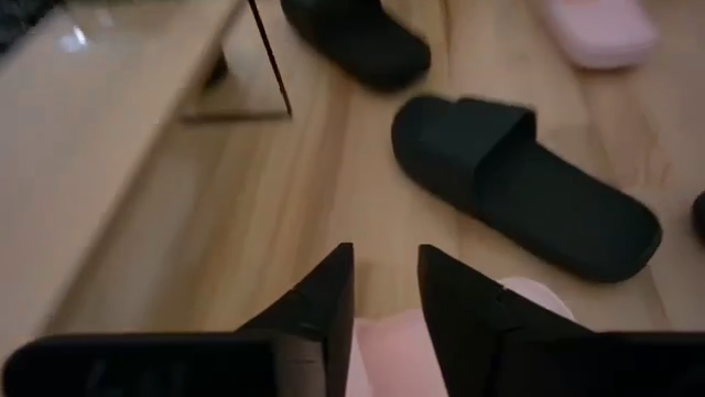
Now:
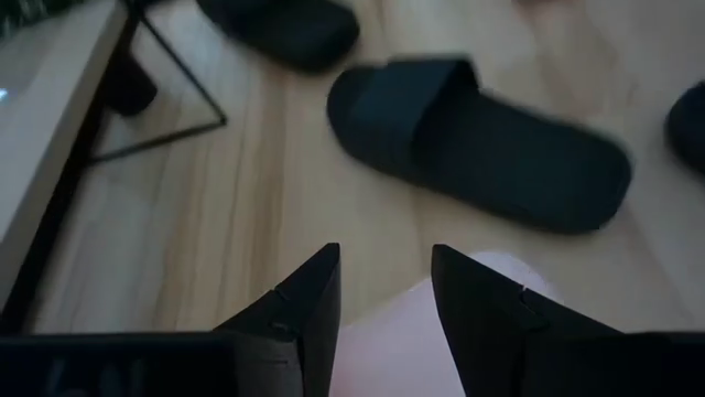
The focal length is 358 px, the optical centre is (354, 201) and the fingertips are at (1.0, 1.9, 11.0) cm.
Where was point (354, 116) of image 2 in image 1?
[422, 140]
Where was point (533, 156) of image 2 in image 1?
[577, 208]
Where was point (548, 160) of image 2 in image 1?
[588, 214]
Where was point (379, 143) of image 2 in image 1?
[442, 169]
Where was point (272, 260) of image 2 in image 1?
[316, 252]
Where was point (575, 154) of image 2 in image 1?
[613, 214]
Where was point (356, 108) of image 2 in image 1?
[425, 134]
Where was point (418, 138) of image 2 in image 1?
[478, 172]
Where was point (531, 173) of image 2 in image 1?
[572, 222]
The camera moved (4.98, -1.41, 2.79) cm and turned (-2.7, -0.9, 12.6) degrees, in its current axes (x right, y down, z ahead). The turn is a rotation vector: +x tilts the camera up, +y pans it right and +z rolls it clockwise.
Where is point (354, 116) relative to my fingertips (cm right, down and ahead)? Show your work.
Same point in image 1: (422, 140)
Lens distortion: small
Without the rotation = (422, 140) rotated by (2.7, 0.9, -12.6) degrees = (411, 108)
Shift in x = 411 - 354 = 57 px
Pixels from centre = 411 - 354 = 57 px
Depth = (focal length * move right - pixels from centre * move ahead) / shift = (358 * 4.98 - 57 * 2.79) / 57 = (1782.84 - 159.03) / 57 = 1623.81 / 57 = 28.5 cm
Right of the camera = (x - centre x) * depth / focal length = (354 - 354) * 28.5 / 358 = 0.0 cm
Down from the camera = (y - centre y) * depth / focal length = (116 - 201) * 28.5 / 358 = -6.8 cm
From the fingertips = (right, down, depth) - fingertips = (0.0, -6.8, 28.5) - (1.0, 1.9, 11.0) = (-1.0, -8.7, 17.5) cm
Is that point where the fingertips would close? no
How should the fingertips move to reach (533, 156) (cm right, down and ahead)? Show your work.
Same point in image 1: (577, 208)
Lens distortion: small
Without the rotation = (577, 208) rotated by (2.7, 0.9, -12.6) degrees = (580, 141)
Shift in x = 580 - 533 = 47 px
Pixels from centre = 580 - 354 = 226 px
Depth = (focal length * move right - pixels from centre * move ahead) / shift = (358 * 4.98 - 226 * 2.79) / 47 = (1782.84 - 630.54) / 47 = 1152.3 / 47 = 24.5 cm
Right of the camera = (x - centre x) * depth / focal length = (533 - 354) * 24.5 / 358 = 12.2 cm
Down from the camera = (y - centre y) * depth / focal length = (156 - 201) * 24.5 / 358 = -3.1 cm
From the fingertips = (right, down, depth) - fingertips = (12.2, -3.1, 24.5) - (1.0, 1.9, 11.0) = (11.2, -5.0, 13.5) cm
Is that point where the fingertips would close? no
